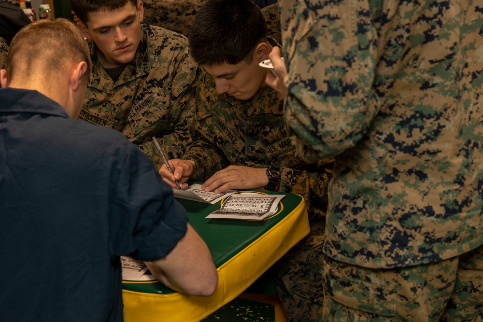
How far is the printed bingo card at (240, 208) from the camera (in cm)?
164.4
